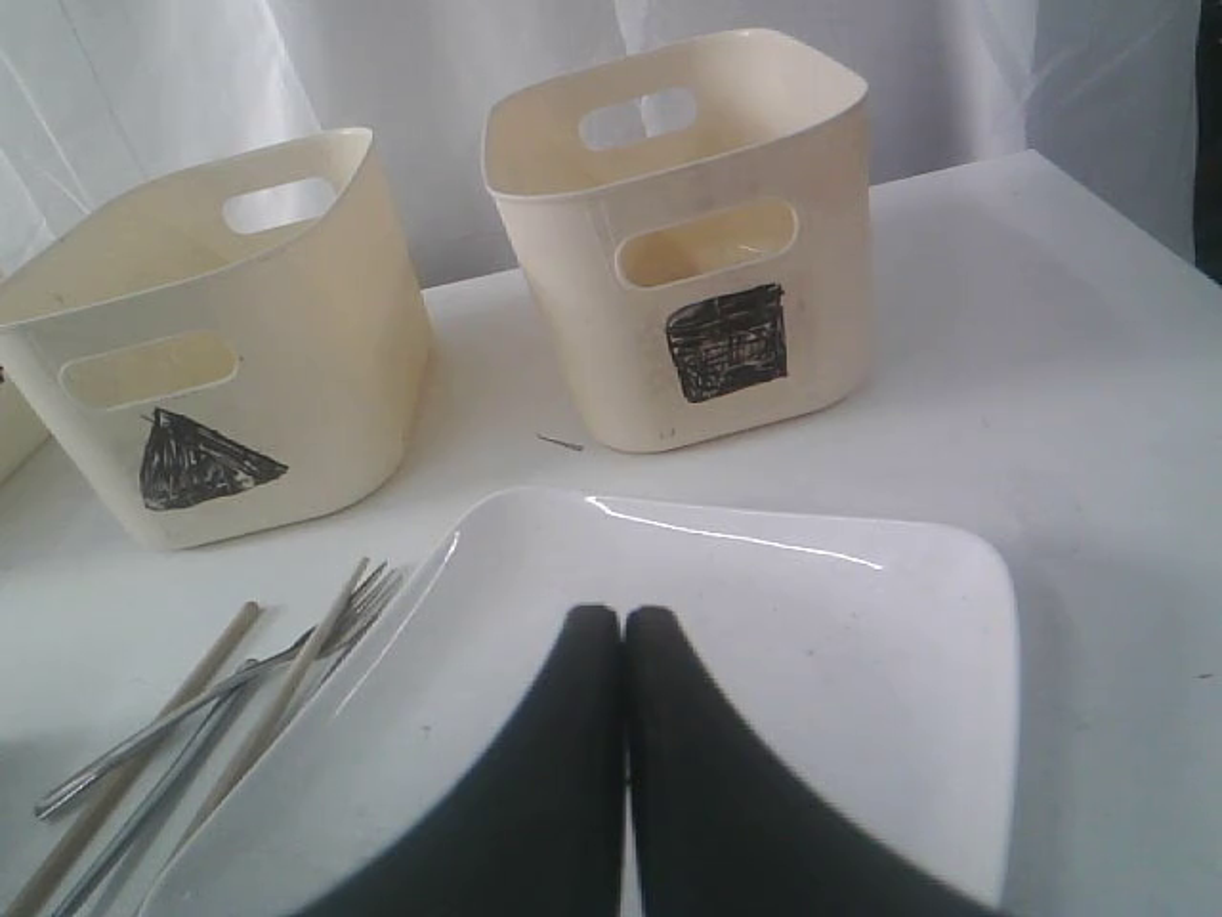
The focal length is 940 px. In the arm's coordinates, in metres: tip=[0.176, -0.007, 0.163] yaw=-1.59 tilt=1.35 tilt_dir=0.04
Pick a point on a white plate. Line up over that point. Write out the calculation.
White plate: pixel (860, 648)
Spot straight below the gripper: below the picture
Error right in the picture ≈ 0.048 m
Error up in the picture ≈ 0.126 m
Picture right, in the arm's axes = (cos(yaw), sin(yaw)) = (cos(-1.59), sin(-1.59)) = (-0.019, -1.000)
Picture up, in the arm's axes = (-sin(yaw), cos(yaw)) = (1.000, -0.019)
Move = error right × picture right + error up × picture up = 0.048 × (-0.019, -1.000) + 0.126 × (1.000, -0.019) = (0.125, -0.050) m
Target = tip + move = (0.176, -0.007) + (0.125, -0.050) = (0.301, -0.057) m
Distance to move = √(0.125² + (-0.050)²) = 0.135 m
Lined up already (within 0.02 m)? 0.135 ≥ 0.02, so no
